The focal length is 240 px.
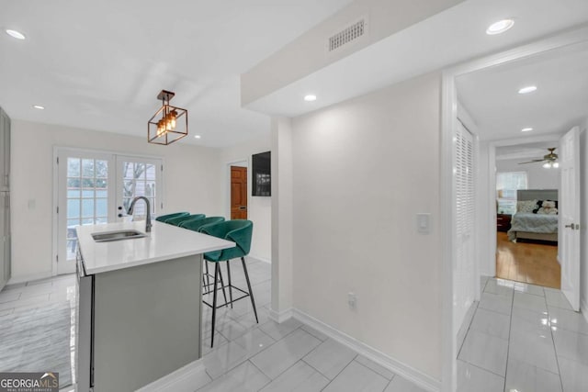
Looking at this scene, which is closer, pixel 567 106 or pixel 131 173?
pixel 567 106

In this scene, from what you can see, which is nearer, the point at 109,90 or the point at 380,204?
the point at 380,204

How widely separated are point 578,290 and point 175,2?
4.49m

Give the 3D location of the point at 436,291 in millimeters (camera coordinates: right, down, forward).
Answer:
(961, 643, 1624)

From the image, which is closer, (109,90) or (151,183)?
(109,90)

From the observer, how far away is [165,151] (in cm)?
492

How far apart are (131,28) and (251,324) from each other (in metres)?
2.65

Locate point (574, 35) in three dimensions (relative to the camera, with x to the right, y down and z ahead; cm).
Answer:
(138, -79, 119)

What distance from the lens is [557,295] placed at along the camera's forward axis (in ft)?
10.0

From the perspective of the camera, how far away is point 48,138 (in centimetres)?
379

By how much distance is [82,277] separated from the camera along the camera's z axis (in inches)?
52.6

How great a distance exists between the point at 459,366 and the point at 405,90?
83.9 inches

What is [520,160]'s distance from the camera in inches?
308

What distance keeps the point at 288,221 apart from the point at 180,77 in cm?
176

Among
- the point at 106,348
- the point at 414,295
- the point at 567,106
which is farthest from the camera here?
the point at 567,106

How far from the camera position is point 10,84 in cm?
243

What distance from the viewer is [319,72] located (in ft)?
5.42

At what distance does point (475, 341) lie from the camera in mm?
2168

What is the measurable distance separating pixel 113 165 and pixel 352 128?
171 inches

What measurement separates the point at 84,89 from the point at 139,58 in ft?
3.66

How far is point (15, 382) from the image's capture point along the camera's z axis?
1.64m

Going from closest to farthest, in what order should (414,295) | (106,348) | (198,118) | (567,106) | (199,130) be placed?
1. (106,348)
2. (414,295)
3. (567,106)
4. (198,118)
5. (199,130)

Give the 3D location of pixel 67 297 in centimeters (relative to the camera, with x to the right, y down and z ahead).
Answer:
(-293, 132, 312)
